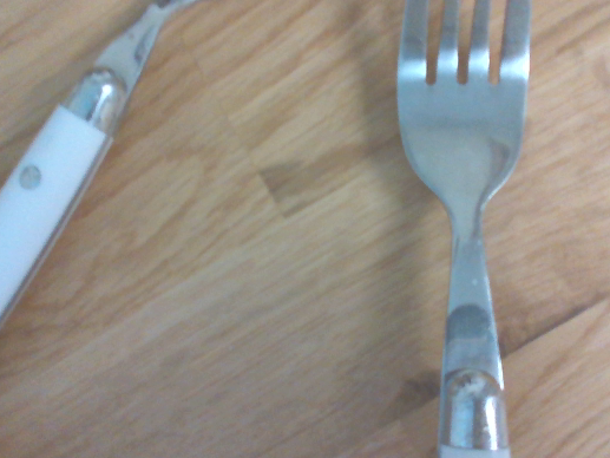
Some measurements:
Query: the camera and pixel (174, 217) less than 100mm apart? (Y/N)
Result: N
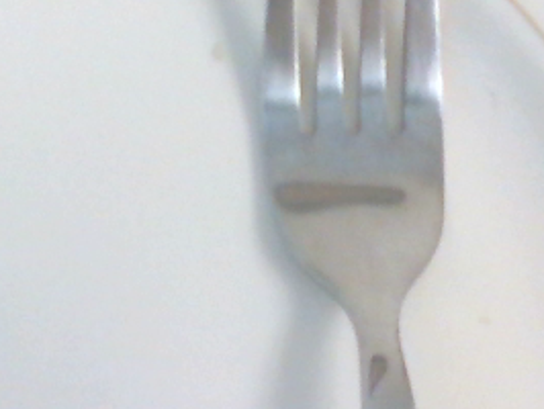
Query: the camera and pixel (483, 180) less than 100mm apart? (Y/N)
Result: N
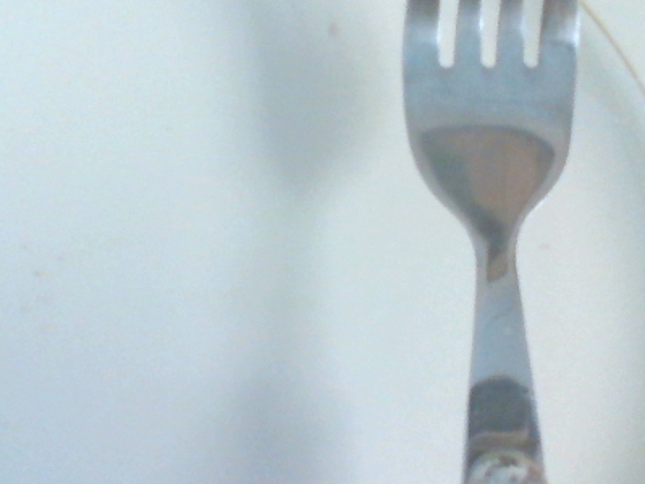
Query: the camera and the fork seen at (493, 175) less than 400mm apart? (Y/N)
Result: Y
